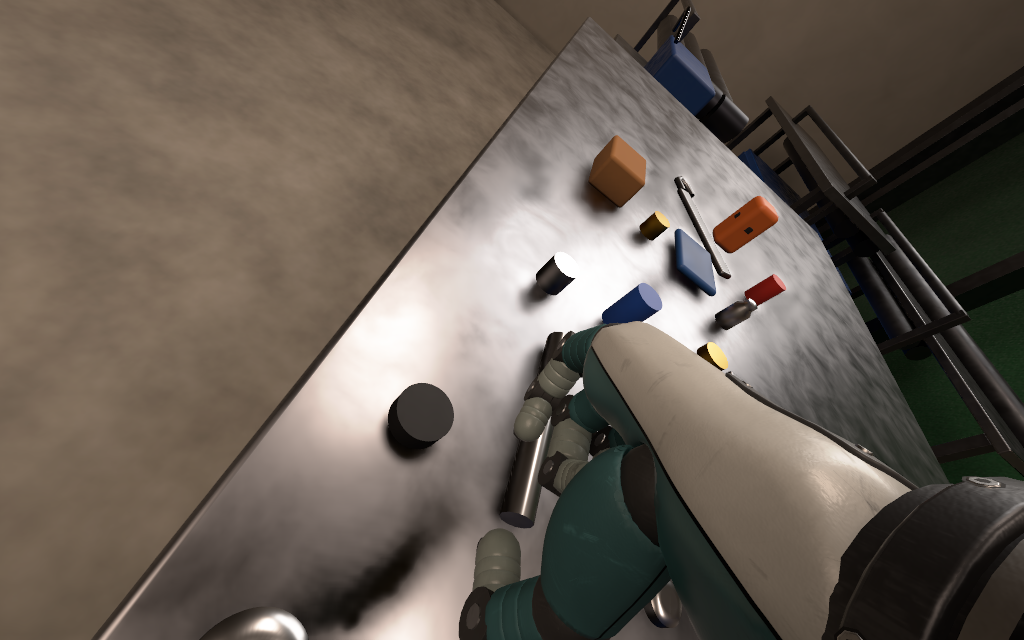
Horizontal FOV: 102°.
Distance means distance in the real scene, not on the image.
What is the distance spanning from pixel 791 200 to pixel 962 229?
1339 millimetres

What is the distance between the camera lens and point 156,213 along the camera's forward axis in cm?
106.9

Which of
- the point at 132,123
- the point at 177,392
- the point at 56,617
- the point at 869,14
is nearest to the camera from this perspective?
the point at 56,617

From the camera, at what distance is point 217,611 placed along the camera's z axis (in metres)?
0.157

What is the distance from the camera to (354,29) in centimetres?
206.9

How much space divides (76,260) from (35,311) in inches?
5.58

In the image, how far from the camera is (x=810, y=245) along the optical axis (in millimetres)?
1195

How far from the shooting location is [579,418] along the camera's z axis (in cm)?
17.3

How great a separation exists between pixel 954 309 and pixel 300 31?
3051 mm

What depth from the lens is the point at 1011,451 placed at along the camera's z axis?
57.74 inches

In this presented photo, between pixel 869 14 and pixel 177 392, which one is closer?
pixel 177 392

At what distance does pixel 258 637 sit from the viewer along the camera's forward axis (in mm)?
149

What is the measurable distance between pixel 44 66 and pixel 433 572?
1701mm

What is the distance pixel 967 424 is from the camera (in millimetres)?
2343

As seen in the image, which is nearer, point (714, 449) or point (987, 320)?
point (714, 449)

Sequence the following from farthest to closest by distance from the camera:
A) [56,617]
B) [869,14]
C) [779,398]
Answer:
[869,14]
[56,617]
[779,398]

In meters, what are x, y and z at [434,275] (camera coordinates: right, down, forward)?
(-0.058, -0.033, 0.309)

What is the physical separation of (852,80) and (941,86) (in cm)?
62.2

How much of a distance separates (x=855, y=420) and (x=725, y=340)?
313 mm

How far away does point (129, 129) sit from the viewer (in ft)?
3.761

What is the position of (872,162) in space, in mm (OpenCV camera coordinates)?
(3187, -1392, 3682)

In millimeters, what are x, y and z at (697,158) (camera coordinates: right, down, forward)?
(435, -378, 975)

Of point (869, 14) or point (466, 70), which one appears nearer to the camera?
point (466, 70)
